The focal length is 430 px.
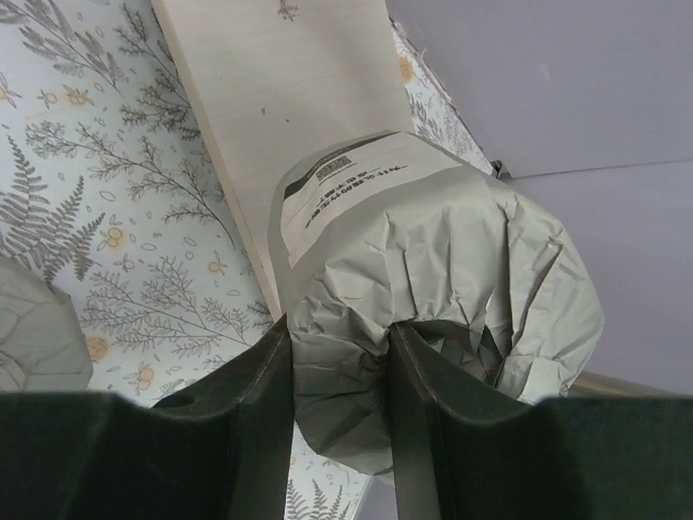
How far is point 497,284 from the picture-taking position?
12.6cm

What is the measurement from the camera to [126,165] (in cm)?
30.5

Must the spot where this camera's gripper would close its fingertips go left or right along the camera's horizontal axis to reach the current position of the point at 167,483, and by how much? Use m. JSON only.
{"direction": "left", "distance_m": 0.017}

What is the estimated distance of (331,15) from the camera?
1.092 ft

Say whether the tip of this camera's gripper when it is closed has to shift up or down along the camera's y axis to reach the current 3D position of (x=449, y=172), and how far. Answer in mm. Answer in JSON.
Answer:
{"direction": "up", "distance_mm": 47}

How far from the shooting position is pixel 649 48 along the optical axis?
39.7 cm

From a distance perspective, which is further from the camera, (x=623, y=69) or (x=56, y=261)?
(x=623, y=69)

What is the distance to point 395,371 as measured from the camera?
0.106 meters

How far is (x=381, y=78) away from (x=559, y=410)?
38.1 centimetres

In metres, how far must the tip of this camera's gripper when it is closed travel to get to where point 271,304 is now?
0.187

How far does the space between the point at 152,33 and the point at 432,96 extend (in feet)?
1.065

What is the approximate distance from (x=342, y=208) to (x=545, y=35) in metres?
0.413

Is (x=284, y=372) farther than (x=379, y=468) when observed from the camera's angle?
No

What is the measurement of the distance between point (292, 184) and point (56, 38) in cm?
23.3

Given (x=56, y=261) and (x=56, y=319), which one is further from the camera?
(x=56, y=261)

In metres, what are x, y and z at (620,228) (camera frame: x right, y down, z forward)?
(0.324, -0.043, 0.499)

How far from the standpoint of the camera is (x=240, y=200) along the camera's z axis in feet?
0.968

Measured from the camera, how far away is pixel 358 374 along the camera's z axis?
121mm

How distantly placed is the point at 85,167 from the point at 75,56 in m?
0.072

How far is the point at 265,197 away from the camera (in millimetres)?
308

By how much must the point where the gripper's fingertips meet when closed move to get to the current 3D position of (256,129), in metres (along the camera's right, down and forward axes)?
(-0.063, -0.114, 0.149)

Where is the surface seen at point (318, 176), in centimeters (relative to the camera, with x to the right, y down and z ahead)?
(-1.0, -3.1, 15.1)

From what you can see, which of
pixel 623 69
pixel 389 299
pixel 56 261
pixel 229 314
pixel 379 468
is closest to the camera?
pixel 389 299

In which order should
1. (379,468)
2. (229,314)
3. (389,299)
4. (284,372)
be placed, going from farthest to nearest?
(229,314) → (379,468) → (389,299) → (284,372)

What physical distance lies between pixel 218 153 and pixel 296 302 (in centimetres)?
20.0

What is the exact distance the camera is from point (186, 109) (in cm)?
33.0

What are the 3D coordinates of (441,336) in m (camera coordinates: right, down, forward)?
(0.029, 0.022, 0.131)
